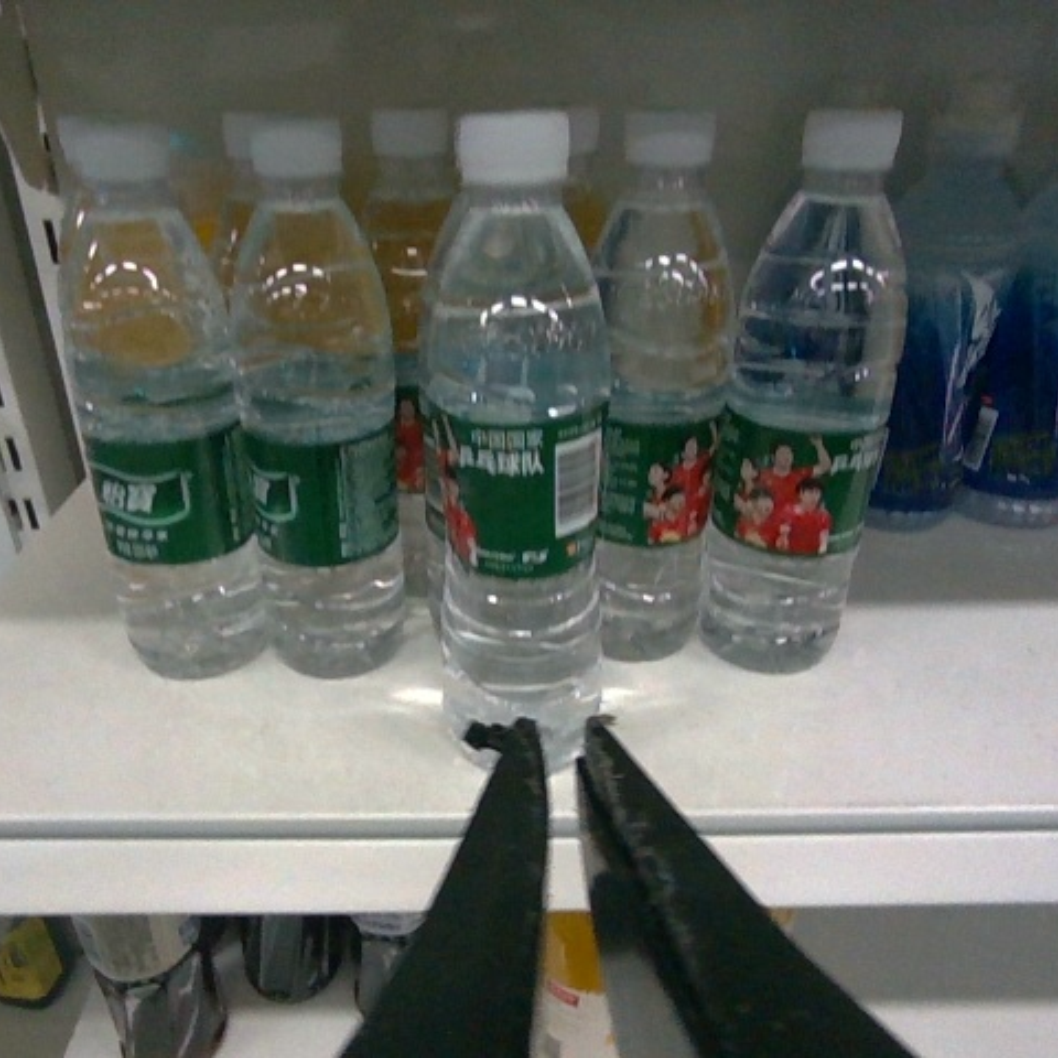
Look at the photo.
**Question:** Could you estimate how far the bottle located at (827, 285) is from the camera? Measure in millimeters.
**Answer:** about 315 mm

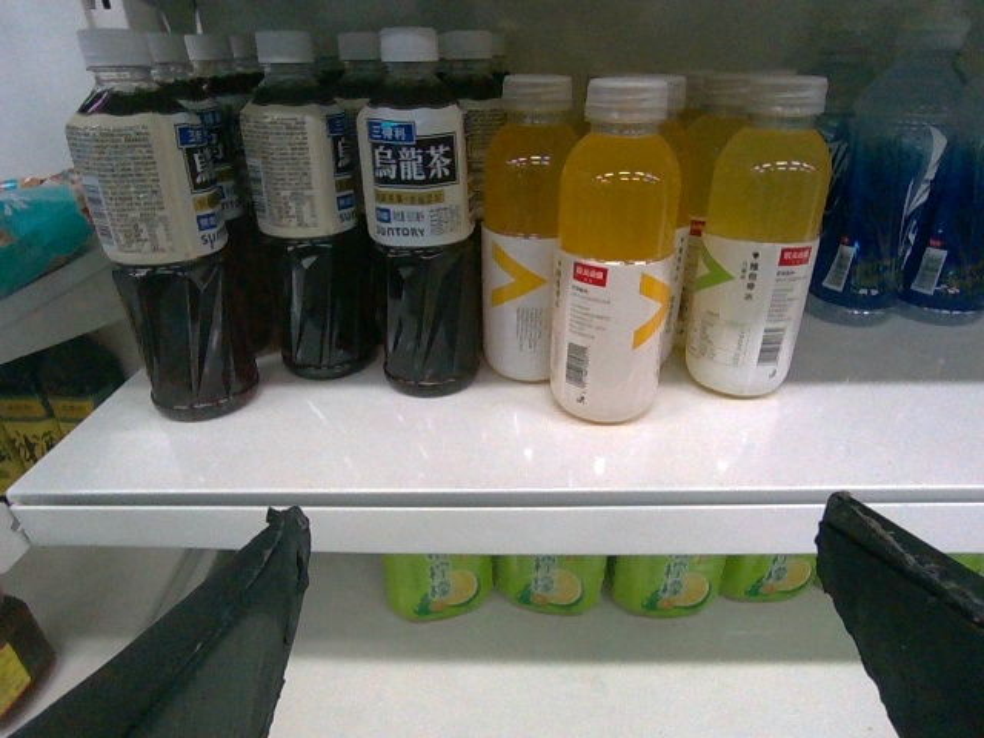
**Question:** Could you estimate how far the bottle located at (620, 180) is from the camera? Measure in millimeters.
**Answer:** about 304 mm

